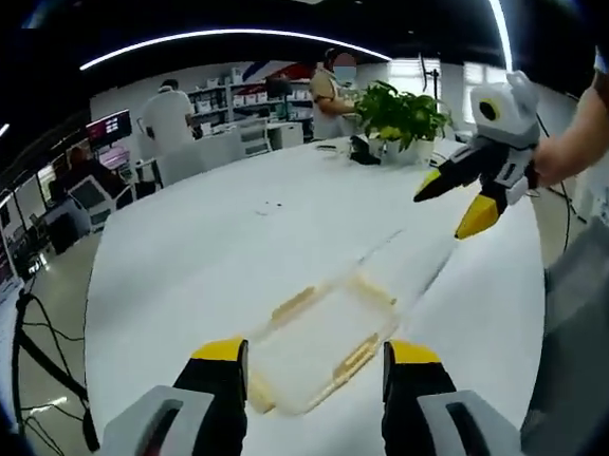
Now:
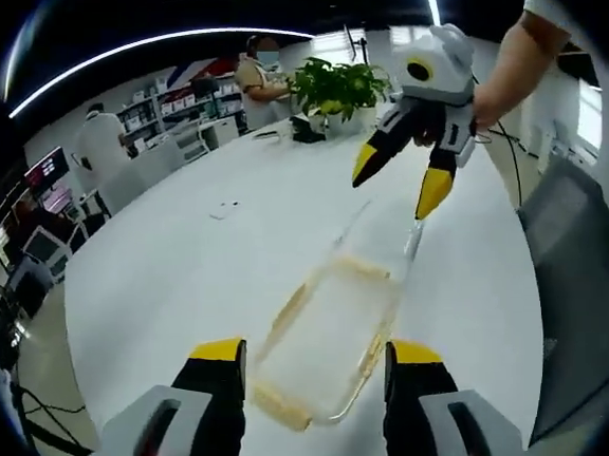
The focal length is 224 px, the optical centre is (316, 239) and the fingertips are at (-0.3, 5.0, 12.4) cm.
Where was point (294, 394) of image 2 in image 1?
[270, 380]
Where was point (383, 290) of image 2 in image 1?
[384, 313]
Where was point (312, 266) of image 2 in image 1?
[325, 277]
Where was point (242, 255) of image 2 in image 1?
[271, 252]
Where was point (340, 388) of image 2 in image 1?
[312, 386]
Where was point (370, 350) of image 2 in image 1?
[347, 361]
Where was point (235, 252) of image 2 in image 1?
[266, 248]
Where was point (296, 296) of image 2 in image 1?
[303, 295]
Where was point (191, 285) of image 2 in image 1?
[218, 267]
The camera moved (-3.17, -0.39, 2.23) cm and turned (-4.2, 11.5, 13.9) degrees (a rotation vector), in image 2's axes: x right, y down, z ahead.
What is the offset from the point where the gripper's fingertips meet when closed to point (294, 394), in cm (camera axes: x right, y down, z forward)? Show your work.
Same point in image 1: (270, 380)
Lens distortion: noticeable, but triangulation still works here
With the camera's turn undone = (270, 380) rotated by (4.2, -11.5, -13.9) degrees = (259, 376)
Shift in x = 259 - 294 = -35 px
Pixels from centre = 259 - 316 = -57 px
Depth = (focal length * move right - pixels from centre * move ahead) / shift = (224 * (-3.17) - (-57) * 2.23) / (-35) = (-710.08 - (-127.11)) / (-35) = -582.97 / (-35) = 16.7 cm
Right of the camera ~ -2.0 cm
Down from the camera ~ 14.1 cm
Offset = (right, down, depth) - fingertips = (-2.0, 14.1, 16.7) - (-0.3, 5.0, 12.4) = (-1.7, 9.1, 4.3) cm
Would closing now pinch that exact spot? no
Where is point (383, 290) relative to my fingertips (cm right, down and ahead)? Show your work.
Same point in image 1: (384, 313)
Lens distortion: too large to triangulate
Depth by eye ~ 25.4 cm
Right of the camera ~ 8.0 cm
Down from the camera ~ 6.1 cm
Offset = (right, down, depth) - fingertips = (8.0, 6.1, 25.4) - (-0.3, 5.0, 12.4) = (8.3, 1.1, 13.0) cm
Would closing now pinch that exact spot? no
